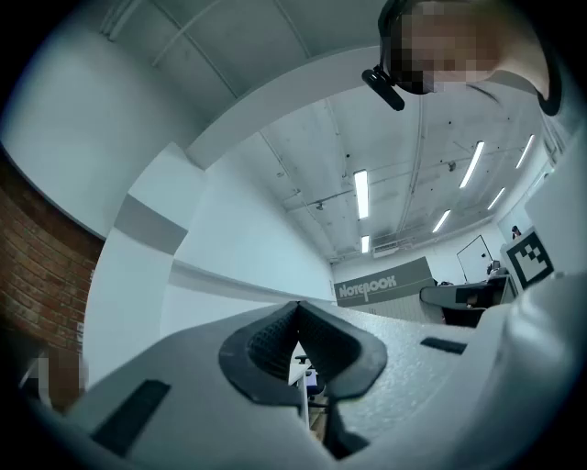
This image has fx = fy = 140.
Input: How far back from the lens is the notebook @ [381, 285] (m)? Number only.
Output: 0.210
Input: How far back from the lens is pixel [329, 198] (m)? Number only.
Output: 2.534
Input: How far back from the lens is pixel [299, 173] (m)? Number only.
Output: 2.351
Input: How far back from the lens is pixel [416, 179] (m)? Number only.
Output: 2.538
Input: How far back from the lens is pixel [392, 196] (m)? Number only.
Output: 3.065
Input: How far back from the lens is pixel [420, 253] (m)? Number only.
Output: 4.390
